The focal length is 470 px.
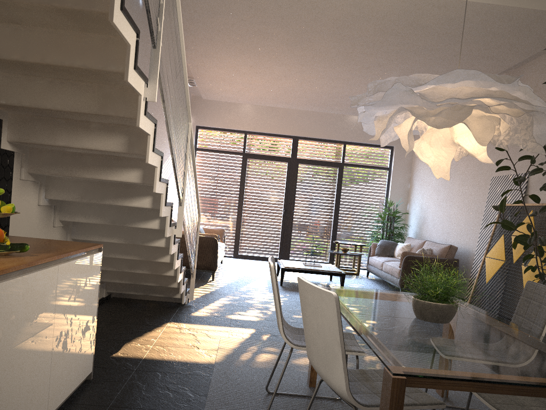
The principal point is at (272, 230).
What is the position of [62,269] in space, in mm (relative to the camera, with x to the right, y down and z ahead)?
(-1073, 198, 2409)

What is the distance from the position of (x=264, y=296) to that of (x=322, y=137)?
5.28 meters

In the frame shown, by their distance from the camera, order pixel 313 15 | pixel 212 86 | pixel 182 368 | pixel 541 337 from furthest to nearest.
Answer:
pixel 212 86
pixel 313 15
pixel 182 368
pixel 541 337

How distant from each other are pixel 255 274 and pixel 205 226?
9.12 ft

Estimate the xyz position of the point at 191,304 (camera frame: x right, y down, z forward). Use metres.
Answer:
(-0.97, 0.87, 5.61)

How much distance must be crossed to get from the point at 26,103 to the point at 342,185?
8898mm

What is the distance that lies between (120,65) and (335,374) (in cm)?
176

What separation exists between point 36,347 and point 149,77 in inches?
58.8

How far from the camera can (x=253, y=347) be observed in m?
4.08

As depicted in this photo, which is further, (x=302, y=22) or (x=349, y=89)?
(x=349, y=89)

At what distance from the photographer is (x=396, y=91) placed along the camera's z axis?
2139 mm

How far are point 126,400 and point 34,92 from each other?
6.01 feet

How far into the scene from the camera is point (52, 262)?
2.33m

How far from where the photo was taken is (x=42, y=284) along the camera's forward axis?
2.18m

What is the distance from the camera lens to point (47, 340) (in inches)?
90.7

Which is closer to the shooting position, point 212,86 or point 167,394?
point 167,394

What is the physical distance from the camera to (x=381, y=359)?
172 cm

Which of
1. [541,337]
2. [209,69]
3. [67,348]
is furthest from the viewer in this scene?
[209,69]

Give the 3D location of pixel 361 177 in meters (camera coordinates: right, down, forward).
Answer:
(2.06, -1.24, 10.97)

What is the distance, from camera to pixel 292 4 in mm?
5067

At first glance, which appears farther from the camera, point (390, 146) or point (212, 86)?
point (390, 146)

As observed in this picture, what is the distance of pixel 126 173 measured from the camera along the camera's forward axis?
320 cm

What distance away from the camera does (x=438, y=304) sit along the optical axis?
2.40 m
